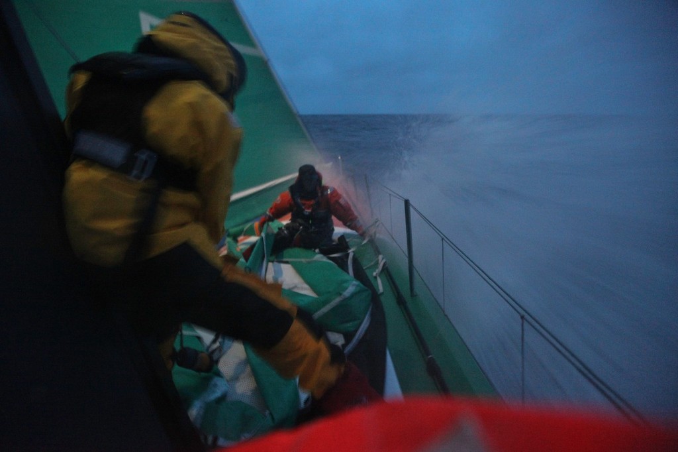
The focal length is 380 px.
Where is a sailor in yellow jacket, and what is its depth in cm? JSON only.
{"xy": [193, 194], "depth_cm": 133.9}
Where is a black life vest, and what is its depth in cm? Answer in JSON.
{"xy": [124, 111], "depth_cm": 117.4}
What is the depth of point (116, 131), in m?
1.17
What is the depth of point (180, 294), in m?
1.29
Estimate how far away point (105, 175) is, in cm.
114.5
